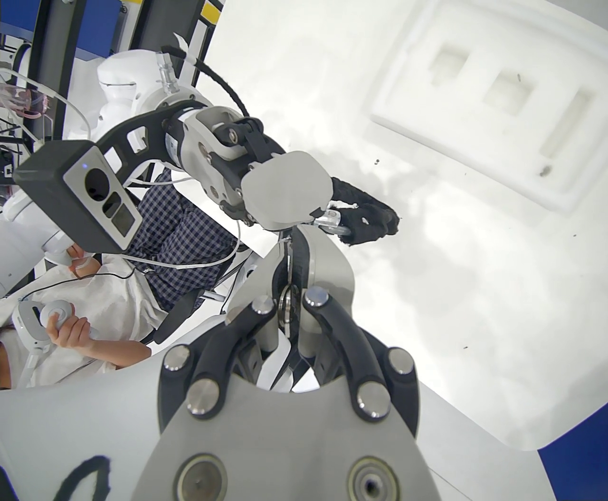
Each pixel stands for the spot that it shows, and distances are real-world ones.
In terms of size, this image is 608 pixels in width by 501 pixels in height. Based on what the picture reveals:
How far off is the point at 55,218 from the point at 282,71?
1.511ft

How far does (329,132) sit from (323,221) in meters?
0.331

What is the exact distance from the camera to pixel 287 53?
42.6cm

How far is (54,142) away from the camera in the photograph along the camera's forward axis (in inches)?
4.67

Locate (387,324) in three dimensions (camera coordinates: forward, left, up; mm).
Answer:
(429, -176, -163)

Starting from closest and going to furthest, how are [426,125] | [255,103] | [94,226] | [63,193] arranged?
[63,193]
[94,226]
[426,125]
[255,103]

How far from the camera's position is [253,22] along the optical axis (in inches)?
17.39

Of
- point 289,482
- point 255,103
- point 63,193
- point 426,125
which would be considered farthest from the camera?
point 255,103

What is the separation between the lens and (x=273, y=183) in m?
0.139

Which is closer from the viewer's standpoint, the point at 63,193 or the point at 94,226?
the point at 63,193

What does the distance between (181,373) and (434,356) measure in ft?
1.559

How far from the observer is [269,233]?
0.511m

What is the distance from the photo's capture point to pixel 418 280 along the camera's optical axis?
395 mm

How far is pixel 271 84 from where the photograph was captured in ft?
1.478

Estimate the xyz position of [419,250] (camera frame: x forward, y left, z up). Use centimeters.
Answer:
(38.6, -21.4, -1.8)

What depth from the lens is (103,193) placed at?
13.5cm

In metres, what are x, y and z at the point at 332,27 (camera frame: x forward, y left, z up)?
(0.382, -0.065, 0.381)

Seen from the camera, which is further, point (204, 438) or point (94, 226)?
point (94, 226)

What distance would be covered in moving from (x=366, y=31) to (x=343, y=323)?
488 millimetres

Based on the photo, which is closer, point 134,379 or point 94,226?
point 94,226

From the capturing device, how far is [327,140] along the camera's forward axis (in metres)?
0.424

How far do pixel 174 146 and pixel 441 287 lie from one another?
0.433m

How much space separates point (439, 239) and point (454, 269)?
56 mm
